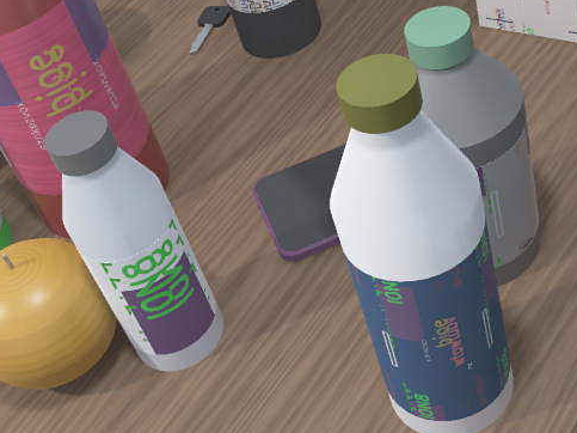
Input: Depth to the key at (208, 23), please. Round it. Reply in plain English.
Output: From the look of it, the key at (208, 23) is 0.78 m from the camera.
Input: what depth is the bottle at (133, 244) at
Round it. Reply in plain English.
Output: From where the picture was taken, the bottle at (133, 244) is about 0.49 m away.
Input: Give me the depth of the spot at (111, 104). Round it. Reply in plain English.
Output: In camera coordinates, the spot at (111, 104) has a depth of 0.60 m.
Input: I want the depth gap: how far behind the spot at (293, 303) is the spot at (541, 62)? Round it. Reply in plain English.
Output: Along the depth axis, the spot at (541, 62) lies beyond the spot at (293, 303) by 0.09 m.
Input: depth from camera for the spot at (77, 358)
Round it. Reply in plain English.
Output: The distance between the camera and the spot at (77, 358) comes out to 0.54 m.
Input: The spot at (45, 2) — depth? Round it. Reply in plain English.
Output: The distance from the camera to the spot at (45, 2) is 0.54 m.
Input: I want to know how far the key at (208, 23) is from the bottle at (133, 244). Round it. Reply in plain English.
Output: In the real scene, the key at (208, 23) and the bottle at (133, 244) are separated by 0.32 m, point to point.
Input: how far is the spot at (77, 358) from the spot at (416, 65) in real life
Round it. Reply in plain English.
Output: The direct distance between the spot at (416, 65) and the spot at (77, 358) works out to 0.23 m.
